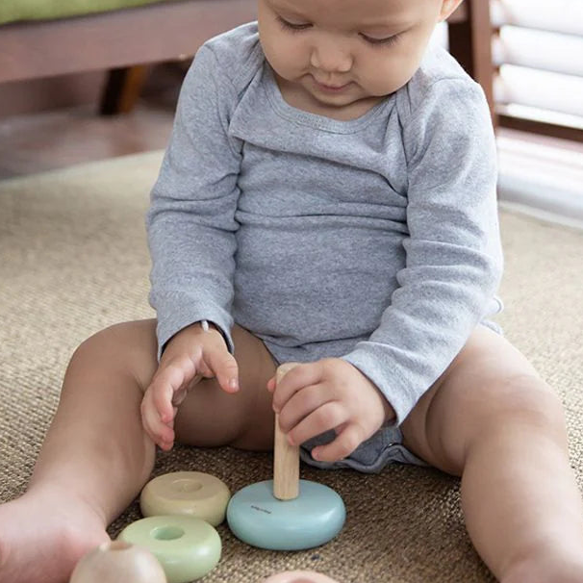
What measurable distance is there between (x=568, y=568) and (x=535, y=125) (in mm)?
1417

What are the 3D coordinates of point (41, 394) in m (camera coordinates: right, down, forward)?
(-0.21, 0.09, 1.15)

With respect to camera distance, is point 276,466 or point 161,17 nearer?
point 276,466

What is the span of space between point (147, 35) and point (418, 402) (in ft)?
2.58

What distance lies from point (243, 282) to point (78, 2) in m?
0.59

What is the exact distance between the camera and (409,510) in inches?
37.2

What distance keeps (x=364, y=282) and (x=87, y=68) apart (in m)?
0.67

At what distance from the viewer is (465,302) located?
0.92 meters

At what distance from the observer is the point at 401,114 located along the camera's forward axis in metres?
0.98

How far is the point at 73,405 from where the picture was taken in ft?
3.05

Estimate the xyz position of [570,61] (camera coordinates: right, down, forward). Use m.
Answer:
(0.42, -0.35, 2.00)

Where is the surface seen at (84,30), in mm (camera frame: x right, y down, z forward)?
(-239, -301, 1529)

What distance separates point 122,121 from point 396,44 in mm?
1388

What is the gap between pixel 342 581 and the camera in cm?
85

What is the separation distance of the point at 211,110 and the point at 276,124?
0.20ft

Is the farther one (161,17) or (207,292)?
(161,17)

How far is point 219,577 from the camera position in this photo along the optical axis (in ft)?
2.81

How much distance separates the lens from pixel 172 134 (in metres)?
1.03

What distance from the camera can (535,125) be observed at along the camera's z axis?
2.09 m

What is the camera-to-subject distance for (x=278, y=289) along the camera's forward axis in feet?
3.29

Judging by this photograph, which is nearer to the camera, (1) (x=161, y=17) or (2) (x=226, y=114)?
(2) (x=226, y=114)
